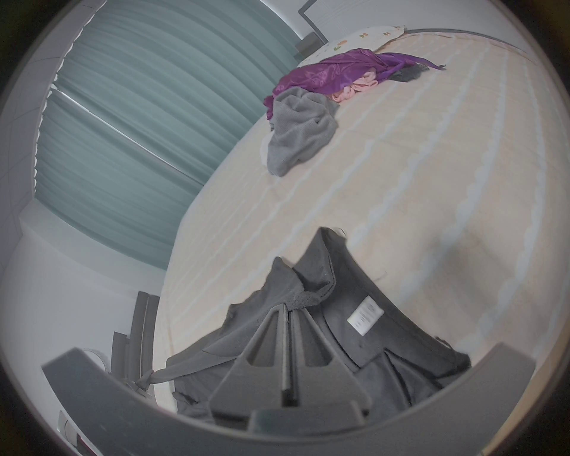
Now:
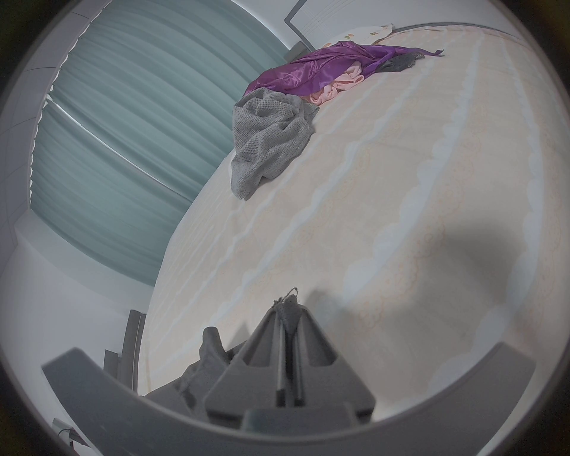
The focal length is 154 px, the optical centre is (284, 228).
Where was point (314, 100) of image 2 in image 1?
[335, 98]
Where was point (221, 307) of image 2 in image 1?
[272, 253]
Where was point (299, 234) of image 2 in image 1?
[336, 196]
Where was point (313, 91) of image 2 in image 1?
[335, 90]
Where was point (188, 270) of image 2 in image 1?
[222, 237]
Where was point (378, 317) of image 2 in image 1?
[388, 232]
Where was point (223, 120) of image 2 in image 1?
[235, 106]
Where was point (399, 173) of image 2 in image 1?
[398, 161]
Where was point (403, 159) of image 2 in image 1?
[401, 152]
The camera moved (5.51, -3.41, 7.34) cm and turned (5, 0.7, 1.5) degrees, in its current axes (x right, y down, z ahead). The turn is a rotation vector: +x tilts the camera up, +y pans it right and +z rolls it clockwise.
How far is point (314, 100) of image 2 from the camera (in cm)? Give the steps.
Match in image 1: (335, 98)
Lens distortion: too large to triangulate
Estimated depth ≈ 27.9 cm
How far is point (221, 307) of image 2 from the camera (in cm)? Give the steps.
Match in image 1: (272, 253)
Lens distortion: too large to triangulate
Estimated depth ≈ 16.6 cm
